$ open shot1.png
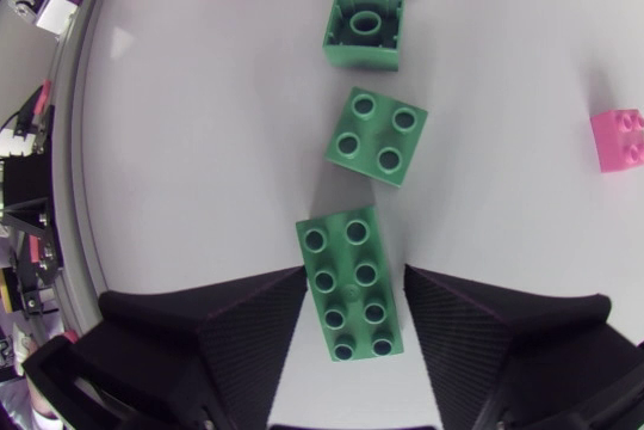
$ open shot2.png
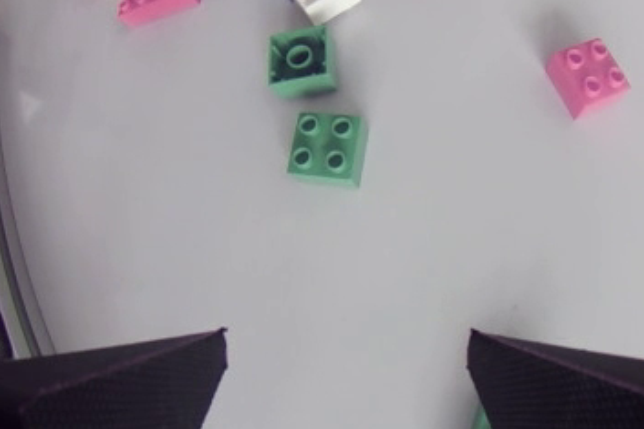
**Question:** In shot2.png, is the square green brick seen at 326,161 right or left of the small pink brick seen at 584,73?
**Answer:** left

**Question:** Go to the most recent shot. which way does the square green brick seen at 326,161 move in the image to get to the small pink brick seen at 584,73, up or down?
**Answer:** up

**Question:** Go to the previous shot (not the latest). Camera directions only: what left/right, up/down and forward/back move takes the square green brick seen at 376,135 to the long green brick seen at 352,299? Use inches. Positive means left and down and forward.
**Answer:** +0.4, +2.4, +0.0

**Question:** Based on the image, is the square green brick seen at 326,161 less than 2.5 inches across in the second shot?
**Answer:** Yes.

